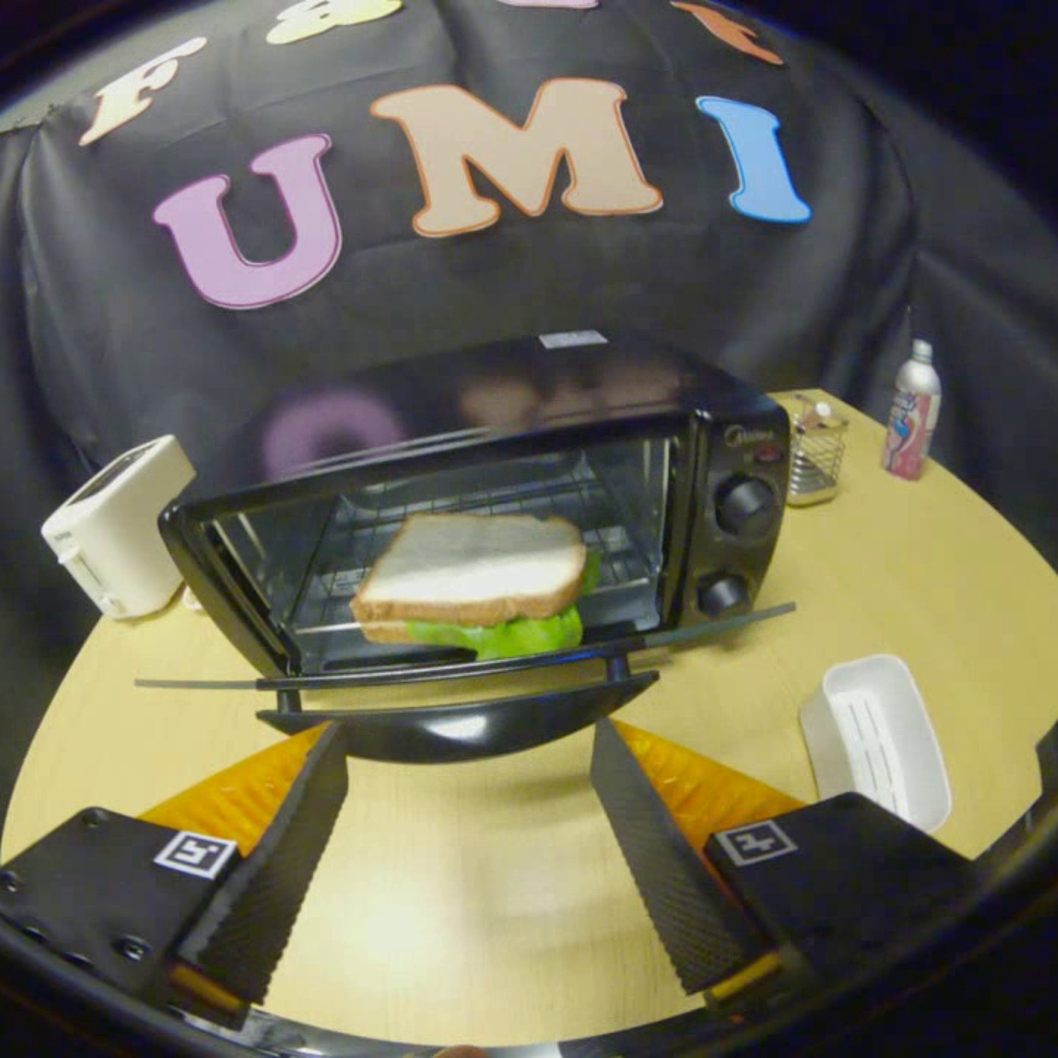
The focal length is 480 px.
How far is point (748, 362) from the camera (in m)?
0.66
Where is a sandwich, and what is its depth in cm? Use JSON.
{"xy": [478, 578], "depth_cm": 26.1}
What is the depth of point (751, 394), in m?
0.21
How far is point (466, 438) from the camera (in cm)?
21.5
